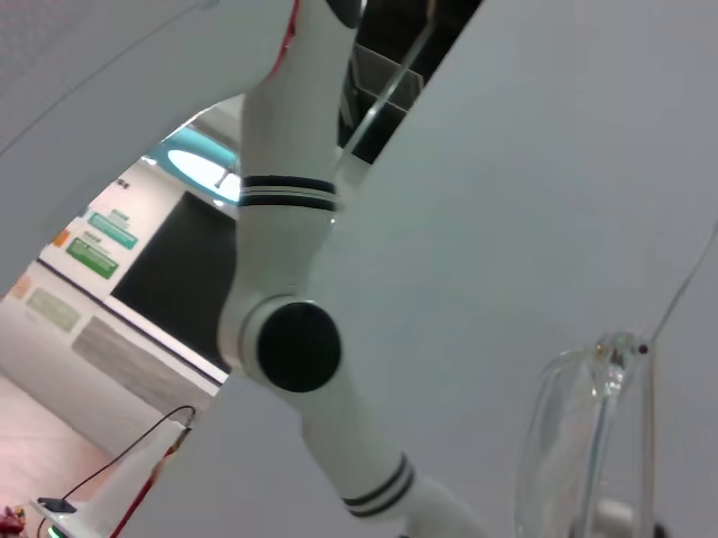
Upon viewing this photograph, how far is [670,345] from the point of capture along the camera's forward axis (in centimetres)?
75.5

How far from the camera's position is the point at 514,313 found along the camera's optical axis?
0.792m

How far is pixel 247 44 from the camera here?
38.0cm

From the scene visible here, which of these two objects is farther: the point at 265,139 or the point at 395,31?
the point at 395,31

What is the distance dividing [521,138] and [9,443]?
2.685 metres

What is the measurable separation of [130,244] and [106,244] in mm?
262

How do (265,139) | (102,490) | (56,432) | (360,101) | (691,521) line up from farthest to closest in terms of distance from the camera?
(360,101), (56,432), (102,490), (691,521), (265,139)

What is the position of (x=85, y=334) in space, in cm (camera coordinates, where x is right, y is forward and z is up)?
(-202.7, 494.4, -45.9)

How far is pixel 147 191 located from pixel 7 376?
3006mm

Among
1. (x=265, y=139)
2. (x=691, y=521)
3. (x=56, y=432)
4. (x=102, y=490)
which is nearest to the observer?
(x=265, y=139)

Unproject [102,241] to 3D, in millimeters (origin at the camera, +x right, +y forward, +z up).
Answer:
(-2415, 6260, 270)

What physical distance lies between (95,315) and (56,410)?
2124mm

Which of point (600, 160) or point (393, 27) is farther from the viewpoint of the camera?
point (393, 27)

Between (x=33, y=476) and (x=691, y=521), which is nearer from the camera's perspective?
(x=691, y=521)

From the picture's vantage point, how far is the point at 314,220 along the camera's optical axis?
460mm

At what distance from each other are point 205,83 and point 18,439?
2.978 meters

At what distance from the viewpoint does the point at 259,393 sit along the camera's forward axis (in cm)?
81.0

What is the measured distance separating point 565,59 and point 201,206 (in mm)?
4750

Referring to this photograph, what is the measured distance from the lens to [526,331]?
0.784 meters

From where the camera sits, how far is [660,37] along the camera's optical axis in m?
0.868

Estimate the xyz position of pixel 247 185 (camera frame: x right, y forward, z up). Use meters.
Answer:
(-0.081, 0.461, 0.058)

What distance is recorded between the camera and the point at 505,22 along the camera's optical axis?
907mm

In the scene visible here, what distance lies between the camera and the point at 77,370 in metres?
4.168
